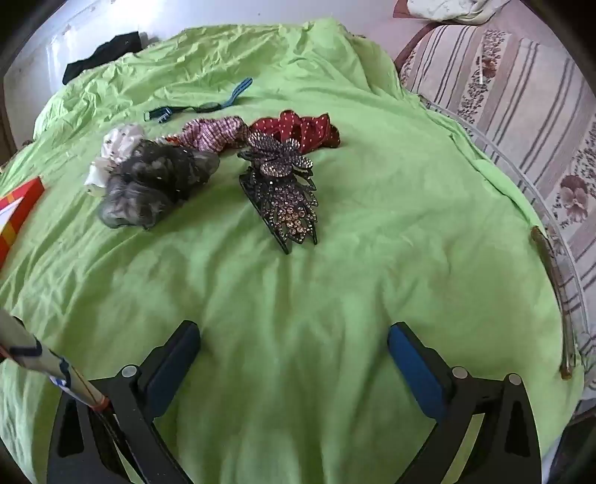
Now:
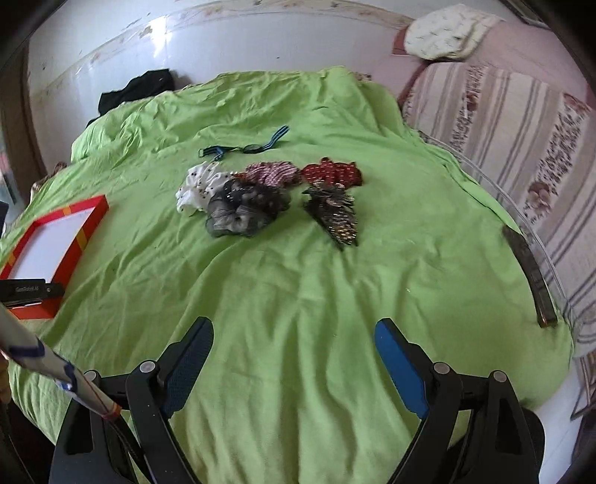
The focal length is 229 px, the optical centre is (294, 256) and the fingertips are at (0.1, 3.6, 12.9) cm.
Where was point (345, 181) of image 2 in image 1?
[309, 140]
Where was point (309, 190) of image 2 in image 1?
[242, 152]
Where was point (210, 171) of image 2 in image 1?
[124, 136]
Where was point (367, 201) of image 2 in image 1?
[343, 172]
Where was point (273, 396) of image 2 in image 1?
out of view
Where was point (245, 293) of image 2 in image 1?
[121, 328]
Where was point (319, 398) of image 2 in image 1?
out of view
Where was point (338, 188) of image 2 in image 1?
[288, 147]
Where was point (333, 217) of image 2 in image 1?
[274, 196]
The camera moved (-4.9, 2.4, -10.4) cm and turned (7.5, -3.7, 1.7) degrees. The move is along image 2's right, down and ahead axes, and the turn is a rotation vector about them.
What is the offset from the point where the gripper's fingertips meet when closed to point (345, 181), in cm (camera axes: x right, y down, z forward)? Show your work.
In image 1: (309, 140)
Lens distortion: too large to triangulate
Estimated depth ≈ 31.7 cm
Right of the camera ≈ 7.6 cm
Down from the camera ≈ -11.0 cm
From the fingertips = (right, down, depth) - fingertips = (7.6, -11.0, 31.7) - (0.1, 3.6, 12.9) = (7.5, -14.6, 18.8) cm
Between the fingers? no
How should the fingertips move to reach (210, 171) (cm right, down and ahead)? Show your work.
In image 1: (124, 136)
Lens distortion: too large to triangulate
Estimated depth ≈ 29.2 cm
Right of the camera ≈ -11.8 cm
Down from the camera ≈ -12.0 cm
From the fingertips = (right, down, depth) - fingertips = (-11.8, -12.0, 29.2) - (0.1, 3.6, 12.9) = (-11.9, -15.6, 16.3) cm
Between the fingers? no
